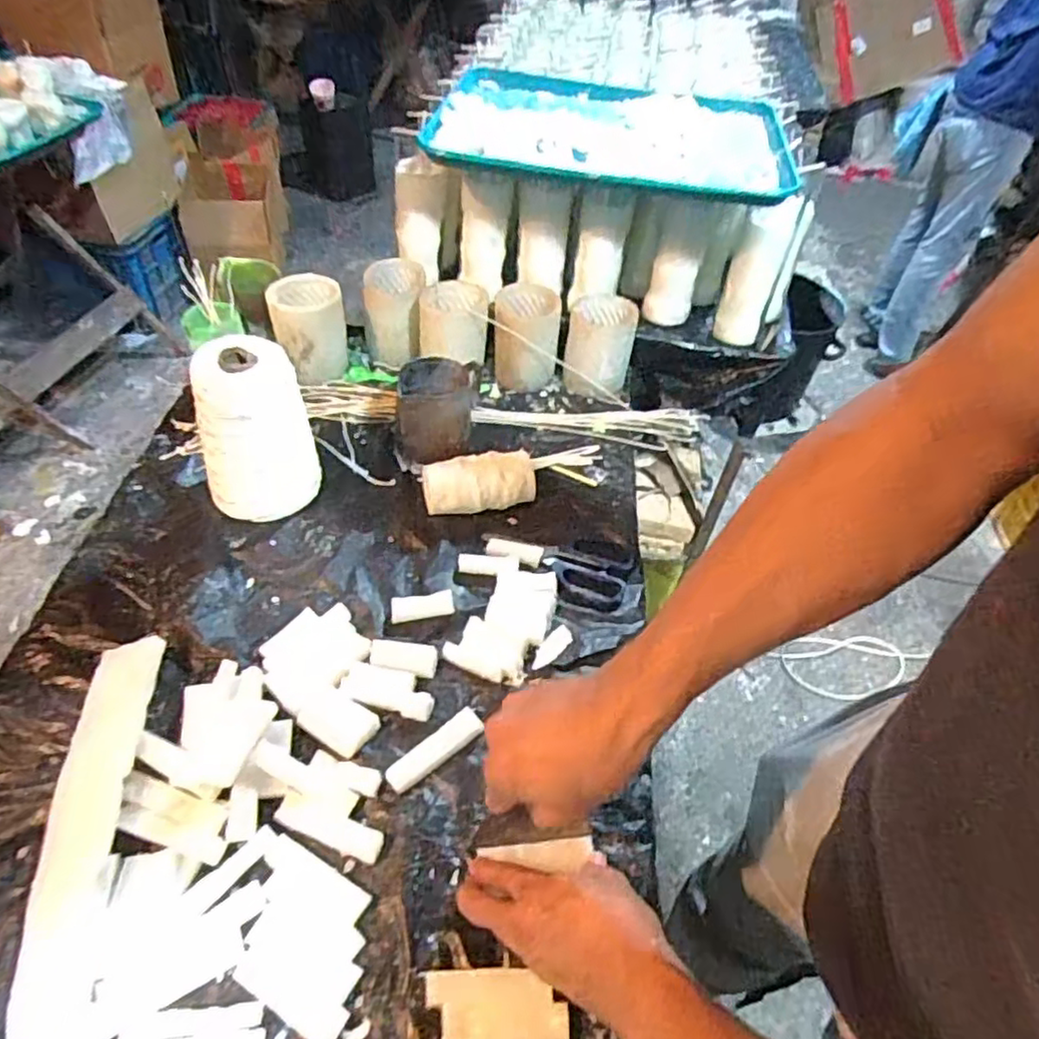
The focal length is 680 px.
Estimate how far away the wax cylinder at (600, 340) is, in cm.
94.3
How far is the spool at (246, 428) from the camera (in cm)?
73.3
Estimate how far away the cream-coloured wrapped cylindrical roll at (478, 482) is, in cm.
78.8
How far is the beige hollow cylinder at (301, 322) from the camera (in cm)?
89.8
